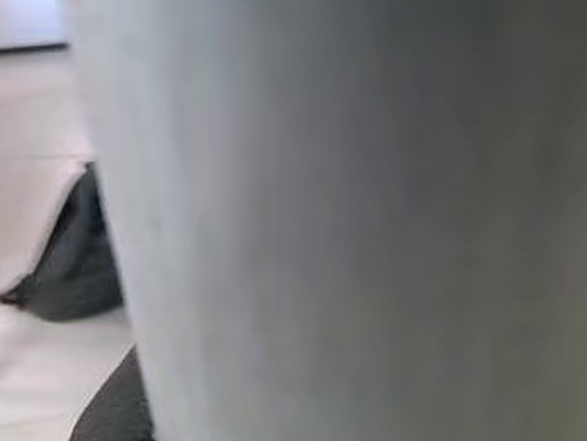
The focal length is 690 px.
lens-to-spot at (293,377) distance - 6.2 cm
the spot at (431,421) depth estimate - 6.1 cm
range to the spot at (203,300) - 6.3 cm
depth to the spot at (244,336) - 6.2 cm
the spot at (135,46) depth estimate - 5.8 cm
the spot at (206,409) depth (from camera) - 6.6 cm
